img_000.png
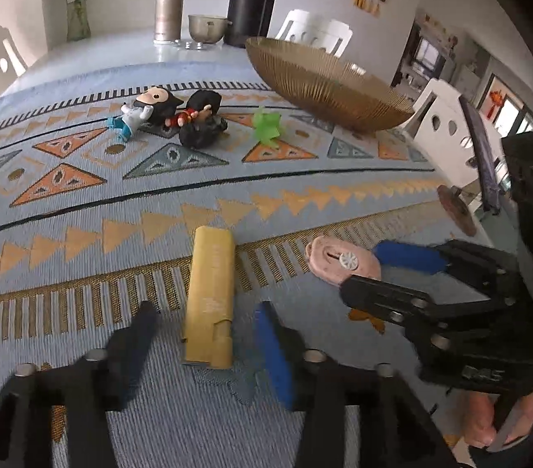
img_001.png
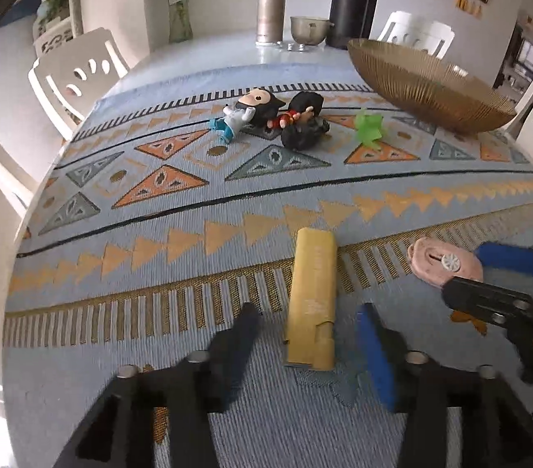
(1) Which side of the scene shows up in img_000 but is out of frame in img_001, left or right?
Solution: right
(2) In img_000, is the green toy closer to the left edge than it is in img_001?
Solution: yes
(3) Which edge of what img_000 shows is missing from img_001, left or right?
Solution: right
